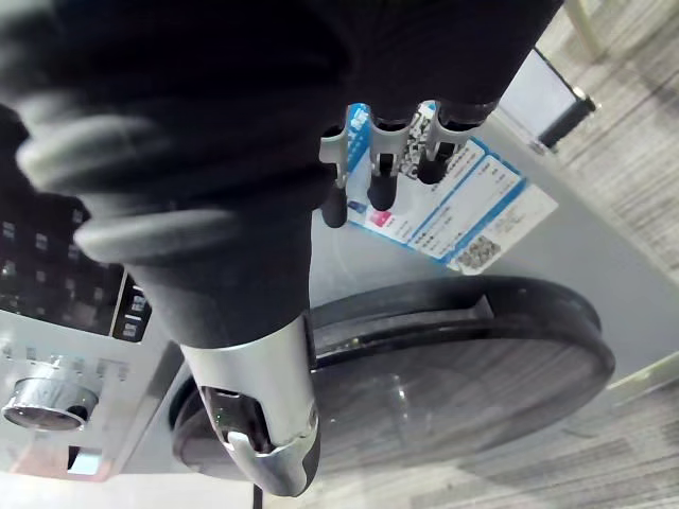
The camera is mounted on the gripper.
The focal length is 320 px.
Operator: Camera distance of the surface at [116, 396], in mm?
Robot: 223 mm
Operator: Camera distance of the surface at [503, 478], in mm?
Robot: 626 mm
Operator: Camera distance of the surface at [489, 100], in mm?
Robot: 79 mm
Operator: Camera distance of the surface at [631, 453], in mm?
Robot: 476 mm
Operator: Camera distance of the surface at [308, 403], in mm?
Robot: 78 mm
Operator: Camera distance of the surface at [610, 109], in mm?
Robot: 628 mm
